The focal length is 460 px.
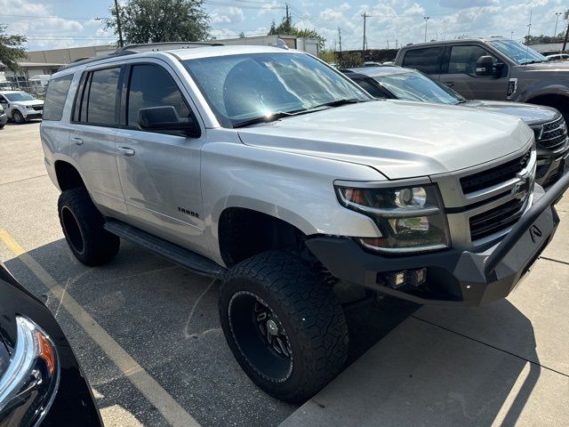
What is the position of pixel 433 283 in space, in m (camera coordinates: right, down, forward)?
(0.70, 0.33, 2.15)

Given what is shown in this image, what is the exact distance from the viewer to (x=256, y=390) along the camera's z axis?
279cm

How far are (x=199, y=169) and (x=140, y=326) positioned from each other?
1.47 metres

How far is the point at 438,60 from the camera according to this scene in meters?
8.44

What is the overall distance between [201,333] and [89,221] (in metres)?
1.84

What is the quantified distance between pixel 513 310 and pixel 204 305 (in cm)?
241

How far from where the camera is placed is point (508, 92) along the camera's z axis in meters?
7.48

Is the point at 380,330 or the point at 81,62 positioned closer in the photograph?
the point at 380,330

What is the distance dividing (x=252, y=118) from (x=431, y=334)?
1928 mm

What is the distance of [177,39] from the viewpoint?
38688 millimetres

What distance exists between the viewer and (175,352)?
10.5ft

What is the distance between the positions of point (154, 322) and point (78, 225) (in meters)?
1.51

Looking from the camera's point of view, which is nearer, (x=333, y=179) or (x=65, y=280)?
(x=333, y=179)

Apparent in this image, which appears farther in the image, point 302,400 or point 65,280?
point 65,280

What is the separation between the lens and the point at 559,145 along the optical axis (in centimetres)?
503

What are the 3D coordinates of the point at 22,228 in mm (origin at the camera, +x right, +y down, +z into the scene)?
(-3650, 204, 6359)

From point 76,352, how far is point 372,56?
53870 millimetres

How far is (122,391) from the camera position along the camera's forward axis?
113 inches

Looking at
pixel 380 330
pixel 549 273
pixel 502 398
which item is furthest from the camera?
pixel 549 273

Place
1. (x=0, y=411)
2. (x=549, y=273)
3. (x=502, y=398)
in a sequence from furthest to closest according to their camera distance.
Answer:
(x=549, y=273) > (x=502, y=398) > (x=0, y=411)

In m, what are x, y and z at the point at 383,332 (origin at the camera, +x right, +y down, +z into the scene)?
(0.71, 0.85, 3.29)

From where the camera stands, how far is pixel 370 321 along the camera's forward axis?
3.45m

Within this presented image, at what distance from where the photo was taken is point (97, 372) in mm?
3068
